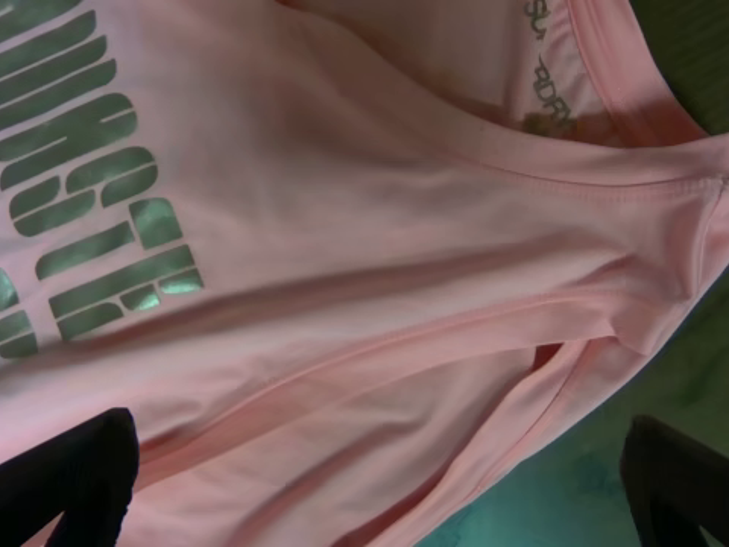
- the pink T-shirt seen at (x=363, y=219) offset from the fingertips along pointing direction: 12 centimeters.
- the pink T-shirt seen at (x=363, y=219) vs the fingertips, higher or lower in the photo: Higher.
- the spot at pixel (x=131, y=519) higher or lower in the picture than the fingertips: Lower.
